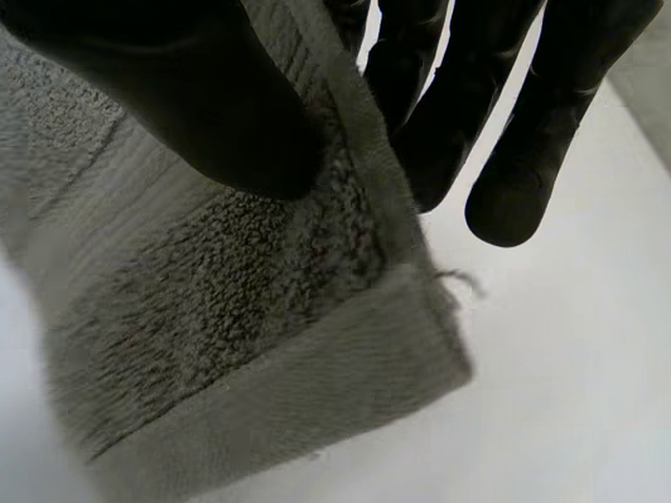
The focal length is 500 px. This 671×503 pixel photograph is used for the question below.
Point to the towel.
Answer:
[236, 324]

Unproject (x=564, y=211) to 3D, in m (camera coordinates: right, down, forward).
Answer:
(0.242, -0.043, 0.518)

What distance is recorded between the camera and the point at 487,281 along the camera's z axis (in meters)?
0.459

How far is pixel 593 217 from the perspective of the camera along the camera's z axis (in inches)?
20.83

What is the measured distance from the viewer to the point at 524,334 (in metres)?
0.457

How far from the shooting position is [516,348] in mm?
450

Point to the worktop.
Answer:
(578, 425)

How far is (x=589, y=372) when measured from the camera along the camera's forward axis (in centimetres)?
47.3

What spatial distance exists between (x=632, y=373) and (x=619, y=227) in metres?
0.157

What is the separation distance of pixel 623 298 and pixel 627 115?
245mm

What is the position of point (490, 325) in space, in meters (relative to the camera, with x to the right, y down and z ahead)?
(0.139, 0.067, 0.446)

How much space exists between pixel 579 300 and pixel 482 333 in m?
0.124

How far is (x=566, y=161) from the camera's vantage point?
54.2cm

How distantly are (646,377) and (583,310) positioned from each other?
9.9cm

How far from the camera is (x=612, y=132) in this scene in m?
0.583

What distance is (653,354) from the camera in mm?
506
